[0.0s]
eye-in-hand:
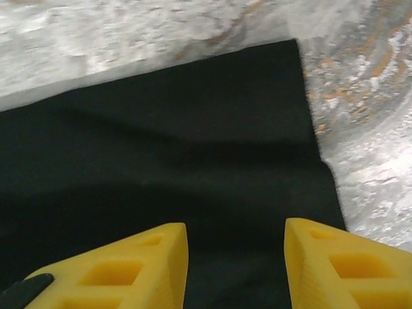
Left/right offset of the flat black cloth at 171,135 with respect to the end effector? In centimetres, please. left: 2.5 centimetres
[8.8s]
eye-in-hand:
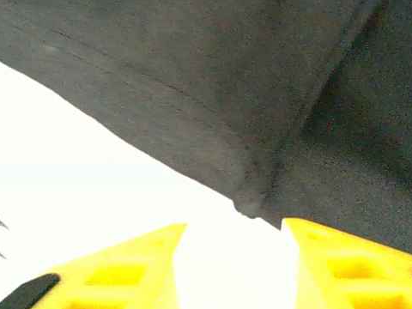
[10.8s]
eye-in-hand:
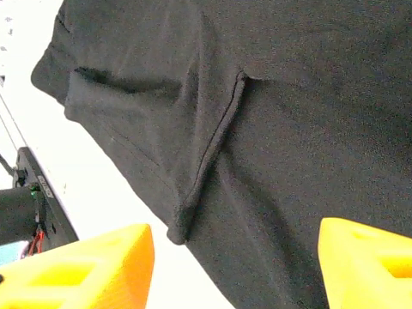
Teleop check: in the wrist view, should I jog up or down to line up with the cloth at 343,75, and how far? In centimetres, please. up: 2.1 centimetres
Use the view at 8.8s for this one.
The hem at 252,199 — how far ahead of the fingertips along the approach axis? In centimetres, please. 3.3 centimetres
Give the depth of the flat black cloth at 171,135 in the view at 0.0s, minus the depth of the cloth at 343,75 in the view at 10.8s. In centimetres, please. -2.1 centimetres
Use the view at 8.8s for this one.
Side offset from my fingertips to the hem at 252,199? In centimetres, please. right: 0.7 centimetres
